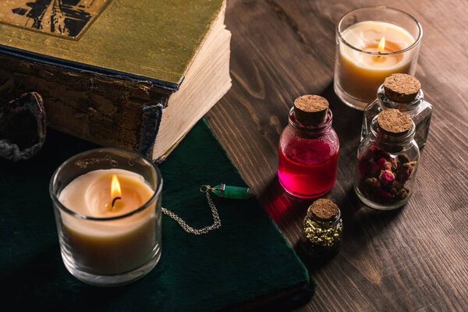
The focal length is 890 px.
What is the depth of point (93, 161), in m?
0.619
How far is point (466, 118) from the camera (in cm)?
73.3
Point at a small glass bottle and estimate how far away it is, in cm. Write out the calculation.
Location: (308, 149)
Endpoints: (305, 197), (312, 95)
Span in the image = √((312 − 305)² + (197 − 95)²) = 102 px
Physical span ≈ 7.6 cm
Distance from the camera = focal length × physical span / span in the image = 890 × 7.6 / 102 = 66.3 cm
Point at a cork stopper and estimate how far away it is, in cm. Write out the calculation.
Location: (402, 87)
Endpoints: (384, 85), (419, 90)
Span in the image = √((419 − 384)² + (90 − 85)²) = 35 px
Physical span ≈ 2.7 cm
Distance from the camera = focal length × physical span / span in the image = 890 × 2.7 / 35 = 68.7 cm
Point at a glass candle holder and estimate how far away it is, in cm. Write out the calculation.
Location: (108, 215)
Endpoints: (102, 148), (113, 284)
Span in the image = √((113 − 102)² + (284 − 148)²) = 136 px
Physical span ≈ 9.2 cm
Distance from the camera = focal length × physical span / span in the image = 890 × 9.2 / 136 = 60.2 cm
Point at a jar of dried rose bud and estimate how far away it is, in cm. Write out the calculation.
Location: (387, 161)
Endpoints: (379, 209), (396, 109)
Span in the image = √((396 − 379)² + (209 − 109)²) = 101 px
Physical span ≈ 7.5 cm
Distance from the camera = focal length × physical span / span in the image = 890 × 7.5 / 101 = 66.1 cm
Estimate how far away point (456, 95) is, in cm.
75.2
